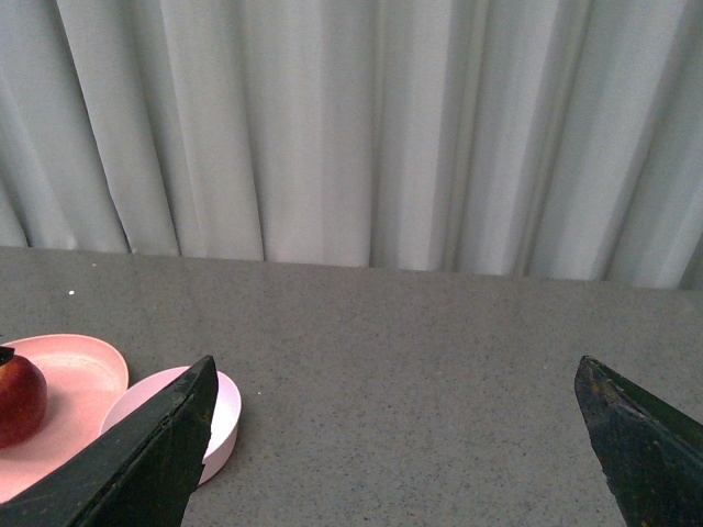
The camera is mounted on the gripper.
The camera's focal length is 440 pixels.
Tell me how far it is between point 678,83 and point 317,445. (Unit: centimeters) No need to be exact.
65 cm
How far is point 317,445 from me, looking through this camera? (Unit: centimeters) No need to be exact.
42 cm
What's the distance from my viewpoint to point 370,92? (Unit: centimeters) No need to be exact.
59 cm
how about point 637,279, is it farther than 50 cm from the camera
yes
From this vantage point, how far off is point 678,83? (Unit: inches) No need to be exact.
23 in
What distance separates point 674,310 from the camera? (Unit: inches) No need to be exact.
24 in
